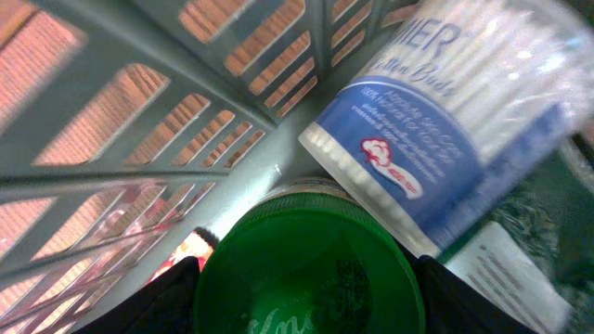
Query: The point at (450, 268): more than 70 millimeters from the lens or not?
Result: yes
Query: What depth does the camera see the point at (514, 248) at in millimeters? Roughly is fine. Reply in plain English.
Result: In this image, the depth of the point at (514, 248) is roughly 124 millimeters.
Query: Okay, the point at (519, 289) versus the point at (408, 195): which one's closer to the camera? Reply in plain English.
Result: Of the point at (519, 289) and the point at (408, 195), the one in front from the camera's view is the point at (408, 195).
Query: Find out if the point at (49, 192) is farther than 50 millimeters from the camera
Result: yes
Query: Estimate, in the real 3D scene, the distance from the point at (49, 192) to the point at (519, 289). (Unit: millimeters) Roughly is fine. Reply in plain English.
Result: The 3D distance between the point at (49, 192) and the point at (519, 289) comes to 162 millimeters.
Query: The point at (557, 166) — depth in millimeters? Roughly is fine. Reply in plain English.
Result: Along the camera's viewing axis, the point at (557, 166) is 130 millimeters out.
